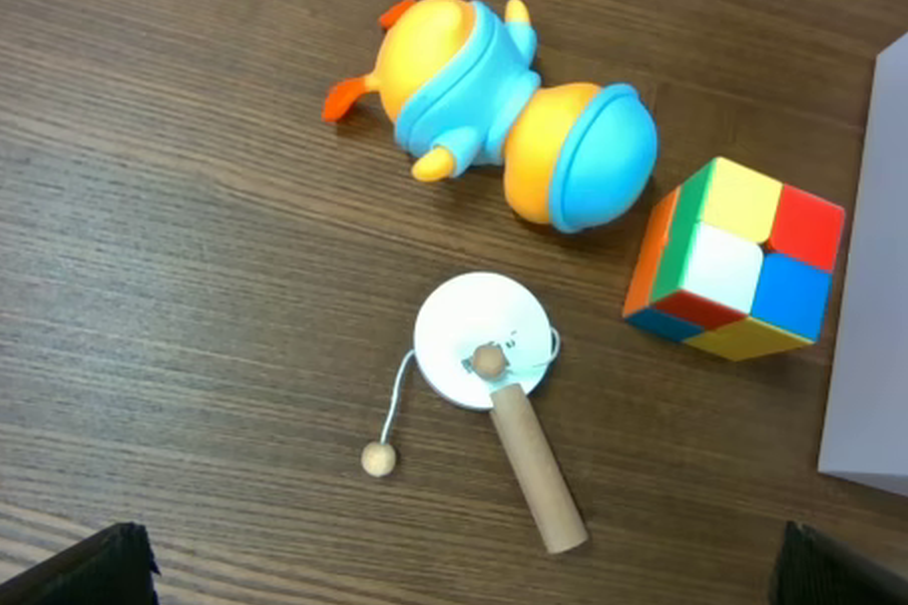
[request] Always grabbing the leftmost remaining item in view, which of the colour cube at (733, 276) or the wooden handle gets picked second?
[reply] the colour cube
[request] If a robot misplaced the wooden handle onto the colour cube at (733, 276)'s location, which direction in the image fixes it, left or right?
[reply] left
